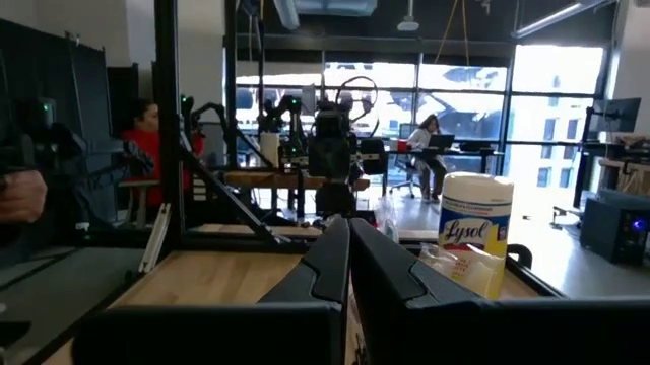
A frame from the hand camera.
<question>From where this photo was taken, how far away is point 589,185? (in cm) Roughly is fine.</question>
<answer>approximately 353 cm</answer>
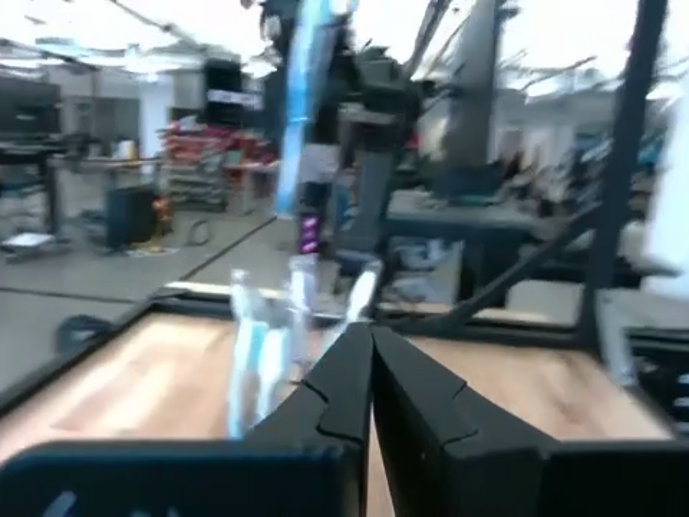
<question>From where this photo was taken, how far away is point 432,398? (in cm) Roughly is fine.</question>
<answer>approximately 7 cm</answer>
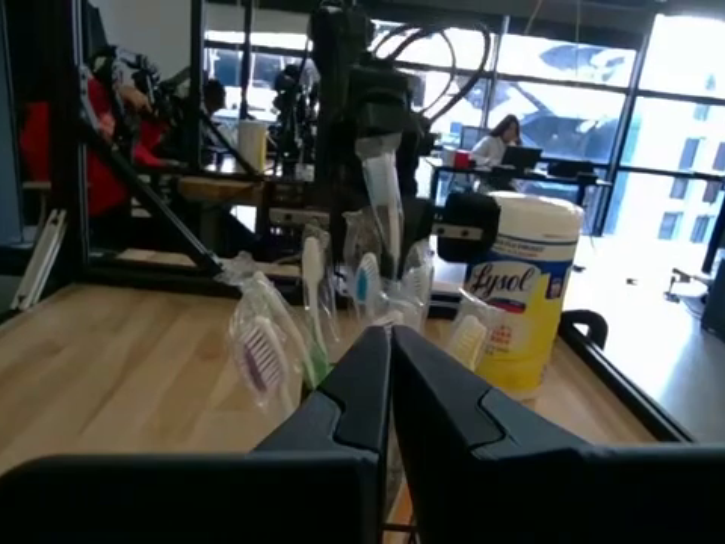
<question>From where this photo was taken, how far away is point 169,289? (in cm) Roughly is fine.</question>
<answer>approximately 71 cm</answer>
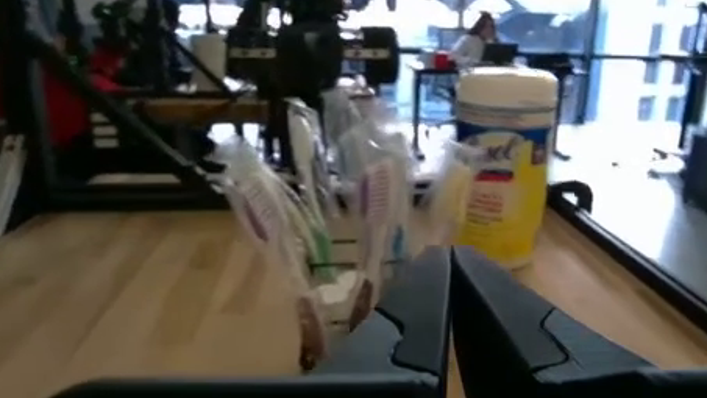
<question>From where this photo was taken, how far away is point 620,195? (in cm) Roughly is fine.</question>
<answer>approximately 323 cm</answer>
